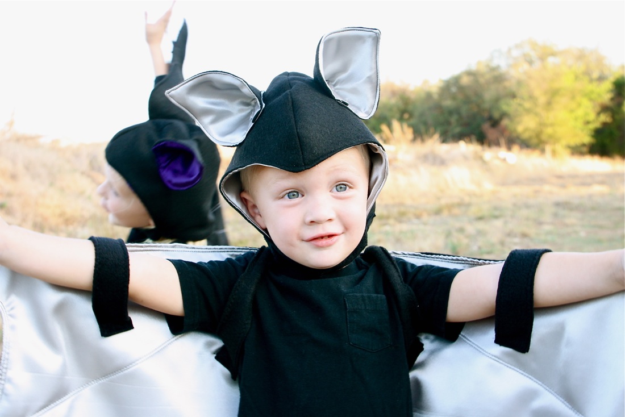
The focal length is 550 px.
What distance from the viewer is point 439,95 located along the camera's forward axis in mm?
24781

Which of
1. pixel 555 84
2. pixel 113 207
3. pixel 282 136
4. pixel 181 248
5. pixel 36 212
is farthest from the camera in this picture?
pixel 555 84

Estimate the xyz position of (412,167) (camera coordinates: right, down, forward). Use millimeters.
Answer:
(2130, -875, 11766)

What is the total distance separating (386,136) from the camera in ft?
50.4

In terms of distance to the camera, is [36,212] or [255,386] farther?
[36,212]

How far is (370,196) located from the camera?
1604 mm

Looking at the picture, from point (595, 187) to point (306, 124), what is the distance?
34.6 ft

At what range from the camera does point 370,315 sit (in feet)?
4.85

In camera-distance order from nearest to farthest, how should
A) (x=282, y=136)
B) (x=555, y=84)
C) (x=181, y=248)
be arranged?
(x=282, y=136), (x=181, y=248), (x=555, y=84)

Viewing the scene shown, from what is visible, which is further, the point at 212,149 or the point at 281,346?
the point at 212,149

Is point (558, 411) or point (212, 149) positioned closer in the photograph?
point (558, 411)

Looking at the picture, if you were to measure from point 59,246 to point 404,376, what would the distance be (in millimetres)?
939

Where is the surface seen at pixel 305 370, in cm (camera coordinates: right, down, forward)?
(-2, 41, 141)

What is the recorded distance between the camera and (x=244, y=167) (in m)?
1.47

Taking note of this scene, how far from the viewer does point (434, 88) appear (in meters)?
24.9

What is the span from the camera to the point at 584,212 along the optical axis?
7.43 meters

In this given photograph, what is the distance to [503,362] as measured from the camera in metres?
1.49

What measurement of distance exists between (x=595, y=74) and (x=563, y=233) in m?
21.2

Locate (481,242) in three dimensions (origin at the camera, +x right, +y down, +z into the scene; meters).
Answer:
(1.69, 0.34, 5.52)

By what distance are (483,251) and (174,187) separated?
3.76 metres

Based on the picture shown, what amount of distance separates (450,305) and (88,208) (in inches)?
208

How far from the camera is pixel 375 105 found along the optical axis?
1.58 meters

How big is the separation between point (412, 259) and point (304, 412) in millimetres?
599
